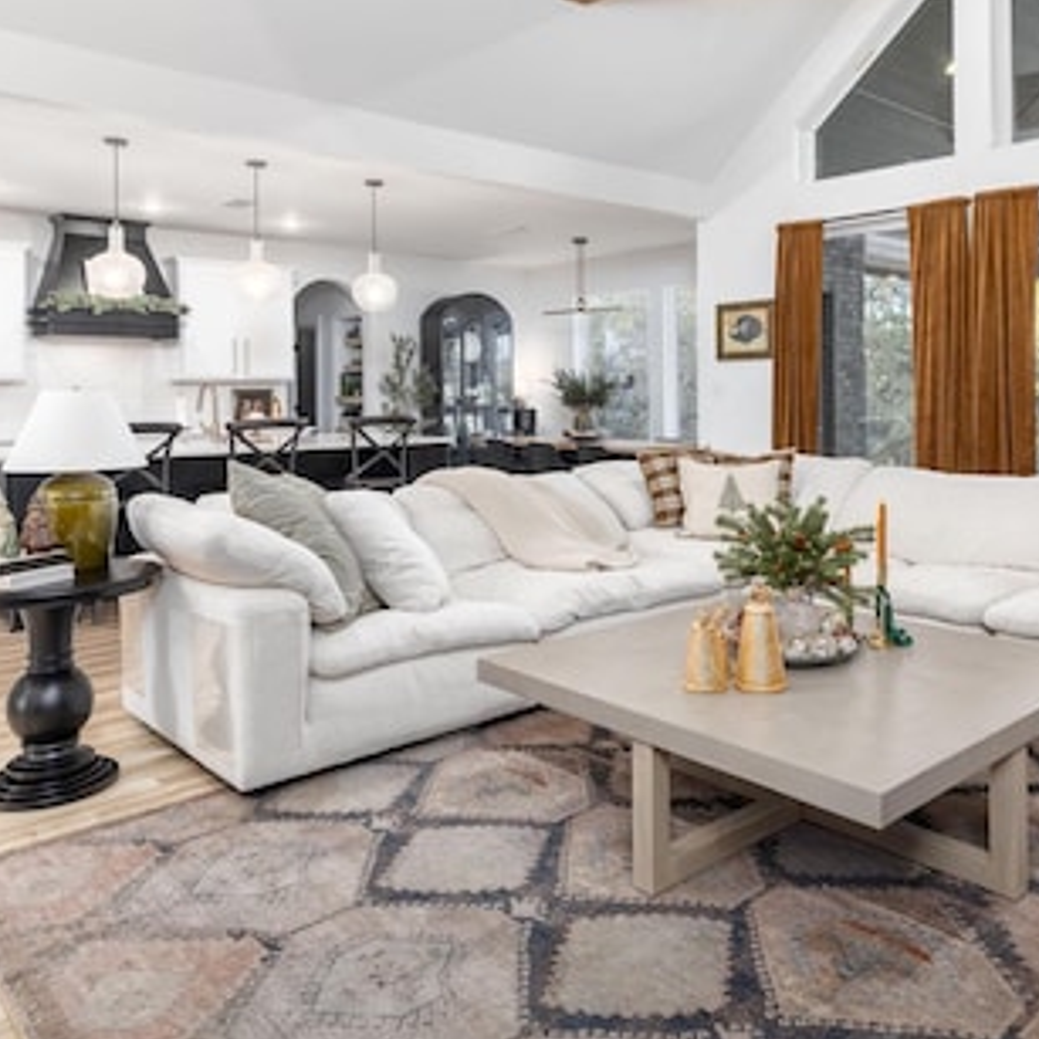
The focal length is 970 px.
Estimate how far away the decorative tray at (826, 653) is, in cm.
262.5
